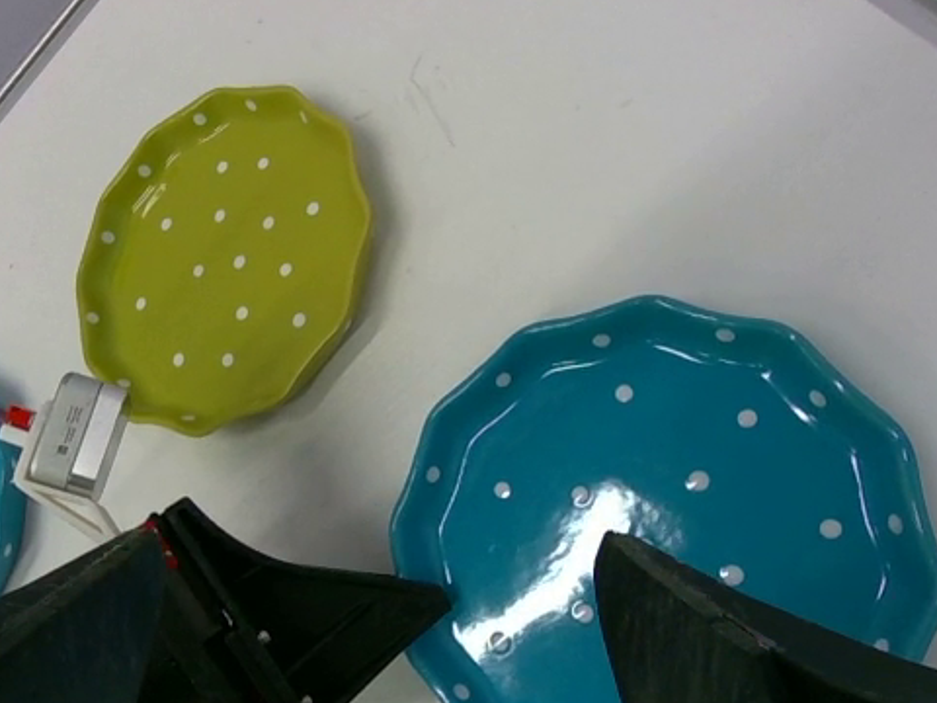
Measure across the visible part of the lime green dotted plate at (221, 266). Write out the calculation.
Physical size ~ 18.6 cm
Opposite edges: (179, 429), (270, 89)
Size in pixels = sqrt((270 - 179)**2 + (429 - 89)**2) = 352 px
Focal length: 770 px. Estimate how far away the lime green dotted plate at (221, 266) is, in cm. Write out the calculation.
Depth = focal length * physical size / size in pixels = 770 * 18.6 / 352 = 40.7 cm
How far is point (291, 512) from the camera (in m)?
0.384
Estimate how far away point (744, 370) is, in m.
0.290
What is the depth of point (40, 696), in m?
0.097
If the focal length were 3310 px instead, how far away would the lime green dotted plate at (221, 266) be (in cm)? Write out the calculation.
Depth = focal length * physical size / size in pixels = 3310 * 18.6 / 352 = 174.9 cm
